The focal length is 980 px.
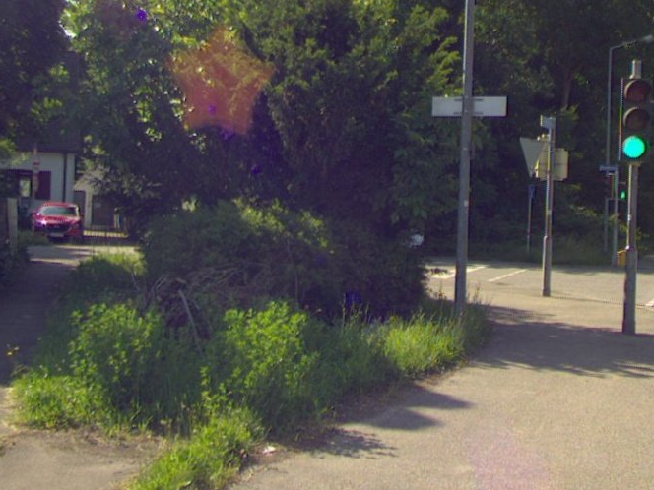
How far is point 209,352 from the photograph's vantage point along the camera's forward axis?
733cm

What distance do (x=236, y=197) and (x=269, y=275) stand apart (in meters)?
2.95

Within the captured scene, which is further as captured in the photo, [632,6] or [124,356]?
[632,6]

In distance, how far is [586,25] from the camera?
51057 millimetres

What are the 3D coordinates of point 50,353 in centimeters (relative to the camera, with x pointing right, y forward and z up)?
(-245, 860, -93)

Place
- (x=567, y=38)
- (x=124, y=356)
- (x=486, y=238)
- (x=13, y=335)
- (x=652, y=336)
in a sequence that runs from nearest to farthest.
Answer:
(x=124, y=356) → (x=13, y=335) → (x=652, y=336) → (x=486, y=238) → (x=567, y=38)

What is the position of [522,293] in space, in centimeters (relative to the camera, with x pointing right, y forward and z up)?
(389, 1974, -92)

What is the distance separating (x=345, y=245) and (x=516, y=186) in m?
35.4

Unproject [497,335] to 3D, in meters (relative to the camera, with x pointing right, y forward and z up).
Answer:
(2.23, 12.95, -1.12)

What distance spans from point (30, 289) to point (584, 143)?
41.2 m

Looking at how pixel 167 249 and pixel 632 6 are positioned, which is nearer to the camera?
pixel 167 249

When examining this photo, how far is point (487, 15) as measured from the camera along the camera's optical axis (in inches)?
1879

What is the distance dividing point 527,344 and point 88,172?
1045cm

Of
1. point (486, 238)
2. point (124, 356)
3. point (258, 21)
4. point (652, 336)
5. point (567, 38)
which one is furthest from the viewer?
point (567, 38)

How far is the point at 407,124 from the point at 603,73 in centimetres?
4234

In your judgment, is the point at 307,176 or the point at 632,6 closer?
the point at 307,176

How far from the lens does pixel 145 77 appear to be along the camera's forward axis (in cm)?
1450

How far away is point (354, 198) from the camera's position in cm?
1397

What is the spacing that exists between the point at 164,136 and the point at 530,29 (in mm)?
34231

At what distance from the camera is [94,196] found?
16.7m

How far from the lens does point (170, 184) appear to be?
14.2 m

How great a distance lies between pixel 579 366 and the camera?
33.3 ft

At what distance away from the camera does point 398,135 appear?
13283 mm
